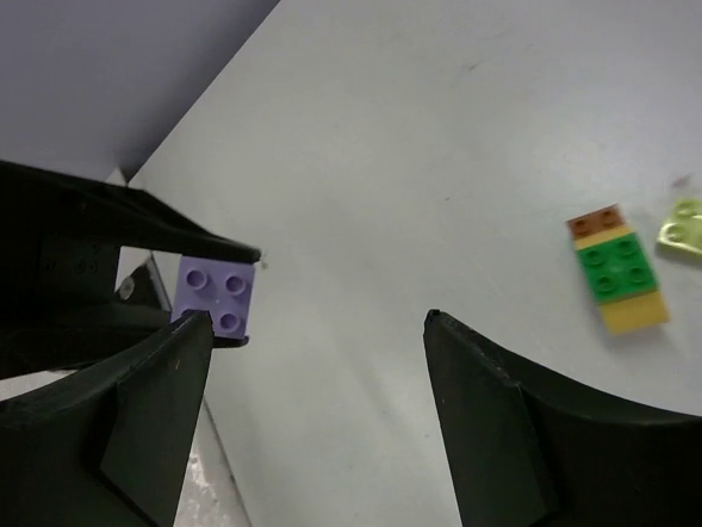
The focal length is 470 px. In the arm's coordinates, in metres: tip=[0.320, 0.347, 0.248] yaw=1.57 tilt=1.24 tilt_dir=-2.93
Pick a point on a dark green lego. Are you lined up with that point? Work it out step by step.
Dark green lego: pixel (619, 271)
Spot straight below the gripper: (498, 372)
Gap right in the image: about 0.086 m
Gap up in the image: about 0.044 m
Image right, in the arm's axes = (cos(yaw), sin(yaw)) = (cos(1.57), sin(1.57)) = (0.001, 1.000)
Image up, in the arm's axes = (-sin(yaw), cos(yaw)) = (-1.000, 0.001)
Move = gap right * image right + gap up * image up = 0.086 * (0.001, 1.000) + 0.044 * (-1.000, 0.001) = (-0.044, 0.086) m
New position = tip + move = (0.320, 0.347) + (-0.044, 0.086) = (0.276, 0.433) m
Length of the move = sqrt((-0.044)^2 + 0.086^2) = 0.097 m
Lined up (within 0.02 m)? 0.097 >= 0.02, so no
